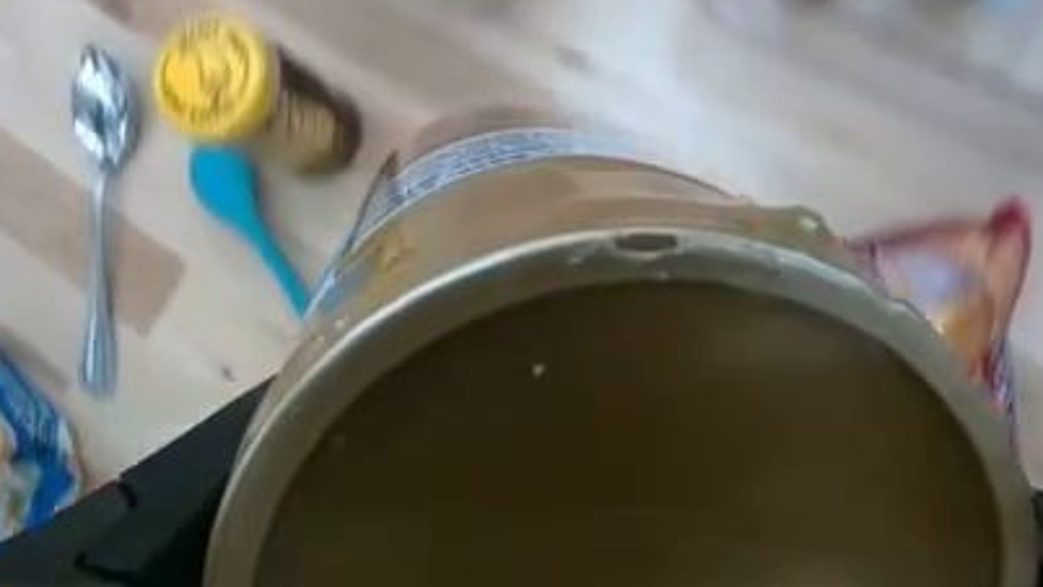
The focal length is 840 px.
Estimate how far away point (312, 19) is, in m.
0.434
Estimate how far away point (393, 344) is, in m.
0.061
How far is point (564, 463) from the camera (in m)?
0.066
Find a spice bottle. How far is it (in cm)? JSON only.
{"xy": [242, 97], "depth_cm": 32.1}
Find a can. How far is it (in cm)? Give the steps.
Location: (629, 492)
Edges: (254, 422), (1001, 419)
Apparent span = √((1001 - 254)² + (422 - 419)²) = 747 px
Actual span ≈ 5.5 cm
Distance from the camera = focal length × actual span / apparent span = 840 × 5.5 / 747 = 6.2 cm
